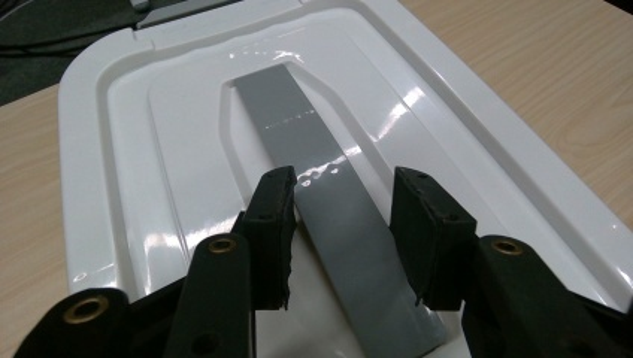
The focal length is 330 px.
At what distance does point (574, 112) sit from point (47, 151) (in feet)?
1.59

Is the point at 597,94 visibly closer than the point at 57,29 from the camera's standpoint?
Yes

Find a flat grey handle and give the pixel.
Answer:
[279, 112]

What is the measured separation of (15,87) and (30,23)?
1.291 feet

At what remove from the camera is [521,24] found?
0.36m

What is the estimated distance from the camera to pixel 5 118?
30.8cm

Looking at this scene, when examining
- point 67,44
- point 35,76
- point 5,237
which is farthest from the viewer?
point 67,44

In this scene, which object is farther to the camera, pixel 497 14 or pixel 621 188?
pixel 497 14

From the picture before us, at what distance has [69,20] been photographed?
1405 millimetres

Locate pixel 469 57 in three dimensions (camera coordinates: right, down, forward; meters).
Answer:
(0.161, -0.128, 0.339)

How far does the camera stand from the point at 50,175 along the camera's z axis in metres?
0.28

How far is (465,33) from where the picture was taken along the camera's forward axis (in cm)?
35.7

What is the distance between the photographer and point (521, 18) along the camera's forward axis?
36.8 cm

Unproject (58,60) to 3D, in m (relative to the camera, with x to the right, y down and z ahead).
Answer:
(-1.027, -0.474, 1.281)

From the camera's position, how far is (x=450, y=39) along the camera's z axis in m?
0.35

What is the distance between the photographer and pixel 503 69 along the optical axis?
12.96 inches

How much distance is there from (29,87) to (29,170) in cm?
129.8

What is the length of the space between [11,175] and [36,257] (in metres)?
0.09
